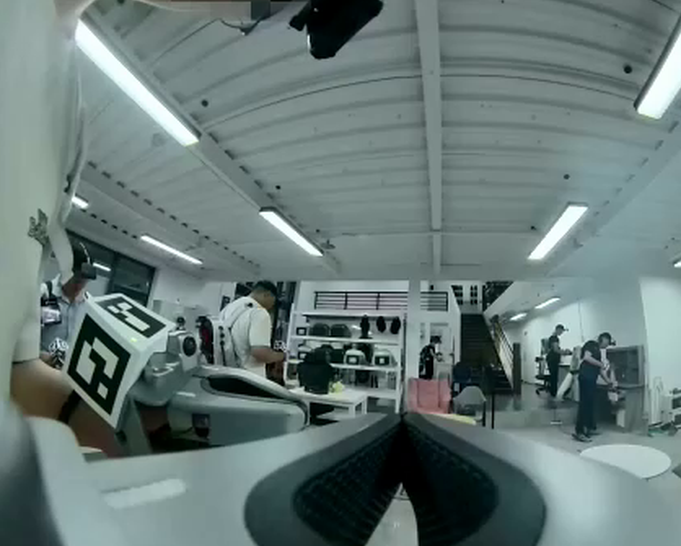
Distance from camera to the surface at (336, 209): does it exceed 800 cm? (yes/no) no
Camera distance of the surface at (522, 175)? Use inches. I'd say 71.8 in.
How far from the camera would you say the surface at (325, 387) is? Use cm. The depth is 269.7 cm.
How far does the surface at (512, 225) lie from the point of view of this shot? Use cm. I'd say 263.7 cm.
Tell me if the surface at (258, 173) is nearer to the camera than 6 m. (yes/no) yes
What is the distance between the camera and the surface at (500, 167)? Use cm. Around 181.7 cm.
